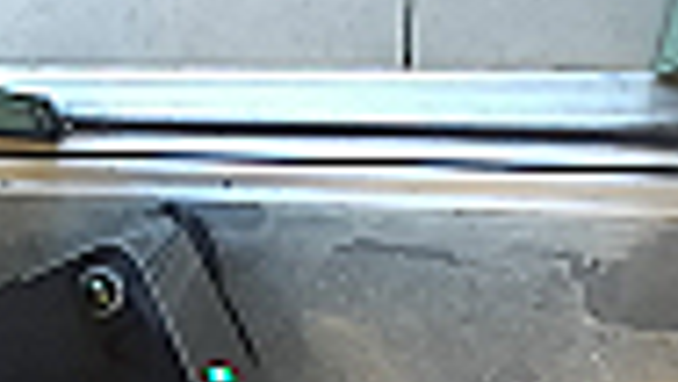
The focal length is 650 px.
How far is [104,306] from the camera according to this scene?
0.72 meters

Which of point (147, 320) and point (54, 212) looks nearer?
point (147, 320)

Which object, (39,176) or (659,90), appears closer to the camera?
(659,90)

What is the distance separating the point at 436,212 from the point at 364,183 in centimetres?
11.5

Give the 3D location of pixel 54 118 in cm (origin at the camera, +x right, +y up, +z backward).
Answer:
(-44.2, 11.1, -101.7)

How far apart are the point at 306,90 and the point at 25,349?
0.51m

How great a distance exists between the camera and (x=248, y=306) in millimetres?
1003

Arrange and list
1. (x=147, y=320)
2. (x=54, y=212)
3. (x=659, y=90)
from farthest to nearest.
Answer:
(x=54, y=212)
(x=659, y=90)
(x=147, y=320)

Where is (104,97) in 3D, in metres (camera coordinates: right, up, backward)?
(-0.363, 0.144, -1.019)

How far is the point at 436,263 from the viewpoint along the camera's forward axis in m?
0.96

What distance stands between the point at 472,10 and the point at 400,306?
428 mm

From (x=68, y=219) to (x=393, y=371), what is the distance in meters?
0.57

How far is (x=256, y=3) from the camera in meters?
0.95

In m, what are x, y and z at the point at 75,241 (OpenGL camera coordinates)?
(-0.427, -0.083, -1.048)

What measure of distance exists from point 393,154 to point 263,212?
218 millimetres

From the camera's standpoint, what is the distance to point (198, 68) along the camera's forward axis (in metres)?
0.98

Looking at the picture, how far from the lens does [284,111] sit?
0.97 m

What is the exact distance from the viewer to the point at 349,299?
979mm

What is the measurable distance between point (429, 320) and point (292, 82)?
15.93 inches

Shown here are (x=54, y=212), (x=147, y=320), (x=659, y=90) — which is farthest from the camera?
(x=54, y=212)

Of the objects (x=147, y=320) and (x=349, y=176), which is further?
(x=349, y=176)

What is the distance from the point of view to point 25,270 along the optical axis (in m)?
1.06

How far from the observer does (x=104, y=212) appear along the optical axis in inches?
41.02
